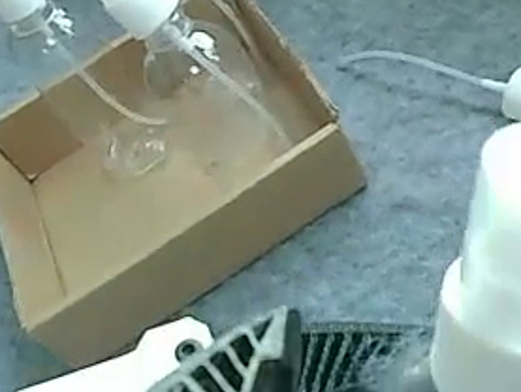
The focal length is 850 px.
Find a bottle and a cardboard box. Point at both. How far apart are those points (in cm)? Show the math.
Bottle: at (106, 121), depth ≈ 42.3 cm
Cardboard box: at (93, 230), depth ≈ 42.1 cm
Gap across the image ≈ 5.5 cm
Depth gap = 42.3 - 42.1 = 0.2 cm
Distance = √(gap across the image² + depth gap²) = √(5.5² + 0.2²) = 5.5 cm
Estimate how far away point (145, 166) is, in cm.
43.5
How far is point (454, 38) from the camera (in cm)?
41.6
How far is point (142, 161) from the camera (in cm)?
43.9
